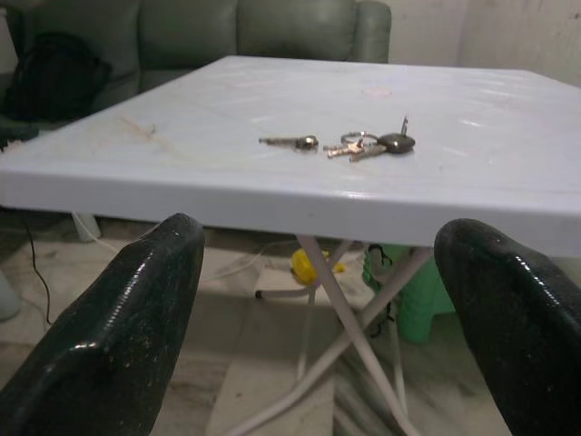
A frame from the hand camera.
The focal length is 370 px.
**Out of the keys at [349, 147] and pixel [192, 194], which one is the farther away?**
The keys at [349, 147].

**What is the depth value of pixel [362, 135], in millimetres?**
Approx. 414 millimetres.

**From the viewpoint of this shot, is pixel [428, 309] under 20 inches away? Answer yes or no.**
No.

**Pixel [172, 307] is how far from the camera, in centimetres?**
Approx. 7.6 centimetres.

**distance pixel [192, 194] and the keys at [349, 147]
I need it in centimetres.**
Approx. 16.4 centimetres.

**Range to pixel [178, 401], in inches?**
Approx. 35.7 inches.

